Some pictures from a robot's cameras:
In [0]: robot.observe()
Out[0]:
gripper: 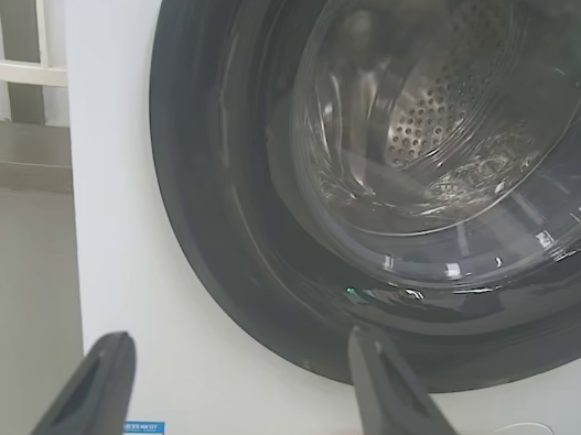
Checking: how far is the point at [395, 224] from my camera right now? 19.3 in.
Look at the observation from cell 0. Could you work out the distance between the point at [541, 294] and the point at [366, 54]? 10.0 in.
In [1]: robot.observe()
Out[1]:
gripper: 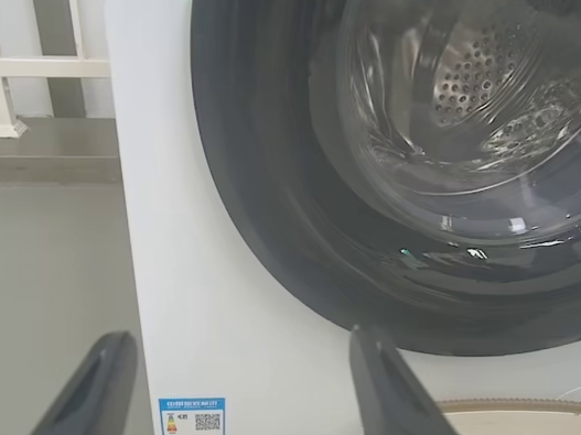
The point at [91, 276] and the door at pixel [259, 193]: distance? 23.3 in.
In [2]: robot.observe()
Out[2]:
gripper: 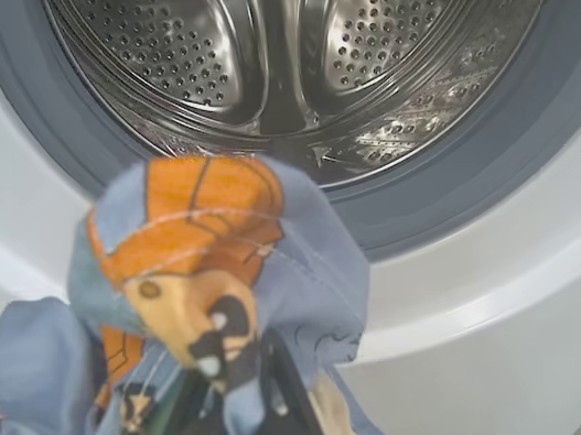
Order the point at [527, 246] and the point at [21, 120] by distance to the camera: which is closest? The point at [21, 120].
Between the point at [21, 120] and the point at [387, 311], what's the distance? 10.2 in.
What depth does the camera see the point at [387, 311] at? 15.1 in.
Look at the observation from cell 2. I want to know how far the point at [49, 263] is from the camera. 12.3 in.
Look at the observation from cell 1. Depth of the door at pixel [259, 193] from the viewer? 14.9 in.
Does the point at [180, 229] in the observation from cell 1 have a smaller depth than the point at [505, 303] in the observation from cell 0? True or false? True.
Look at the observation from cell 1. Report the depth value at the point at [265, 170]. 14.6 in.
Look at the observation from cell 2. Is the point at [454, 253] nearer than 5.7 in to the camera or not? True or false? False.
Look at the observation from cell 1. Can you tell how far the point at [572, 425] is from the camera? 21.8 in.
